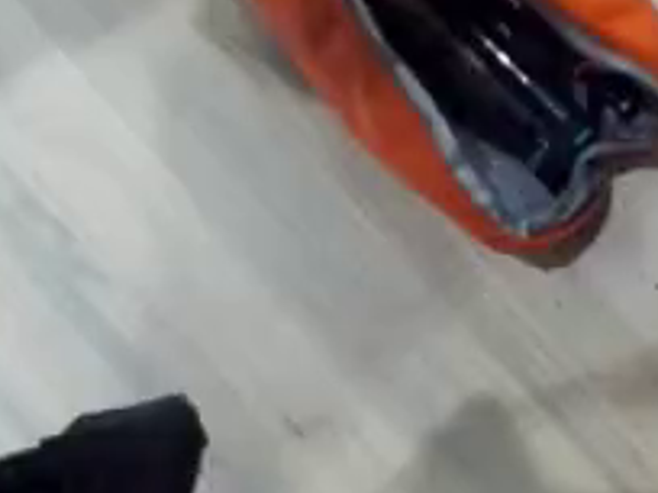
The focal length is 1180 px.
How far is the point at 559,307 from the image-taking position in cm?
42.1

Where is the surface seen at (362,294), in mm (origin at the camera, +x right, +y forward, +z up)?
(13, 440, -18)

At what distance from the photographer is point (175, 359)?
458 millimetres

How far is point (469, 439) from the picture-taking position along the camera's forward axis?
16.80 inches

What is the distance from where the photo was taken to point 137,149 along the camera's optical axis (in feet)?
1.530

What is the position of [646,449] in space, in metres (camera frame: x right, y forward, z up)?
(0.114, 0.410, -0.073)

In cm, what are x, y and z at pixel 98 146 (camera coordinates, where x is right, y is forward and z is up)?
(-8.7, 47.0, 3.8)

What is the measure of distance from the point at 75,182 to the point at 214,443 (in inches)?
4.50

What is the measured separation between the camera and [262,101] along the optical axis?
45.4 cm

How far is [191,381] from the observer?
0.455 metres

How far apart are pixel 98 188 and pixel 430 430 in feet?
0.520

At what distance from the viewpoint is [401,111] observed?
0.363m

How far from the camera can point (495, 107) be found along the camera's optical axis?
398mm

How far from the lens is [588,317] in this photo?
41.8 cm

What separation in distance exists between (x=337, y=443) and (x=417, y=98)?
5.76 inches

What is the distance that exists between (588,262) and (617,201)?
0.024 m
